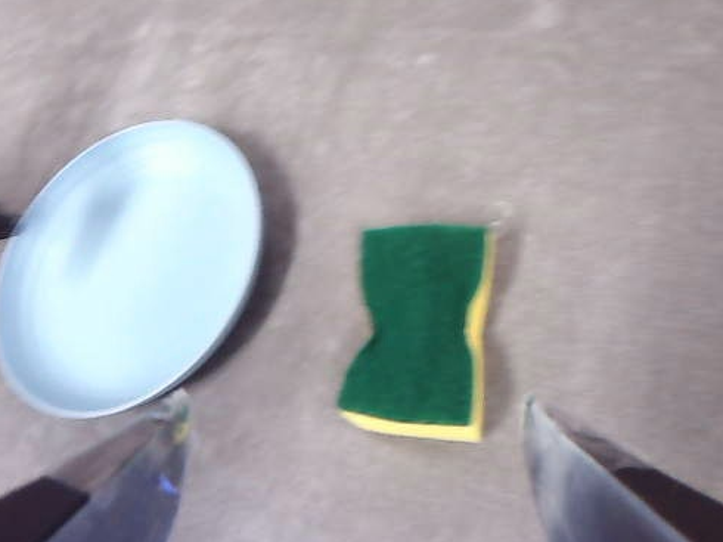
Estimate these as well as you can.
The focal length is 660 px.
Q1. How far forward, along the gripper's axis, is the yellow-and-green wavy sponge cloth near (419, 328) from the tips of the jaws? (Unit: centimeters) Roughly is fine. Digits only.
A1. 17

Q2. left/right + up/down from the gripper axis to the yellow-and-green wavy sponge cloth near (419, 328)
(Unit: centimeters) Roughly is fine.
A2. right by 3 and down by 6

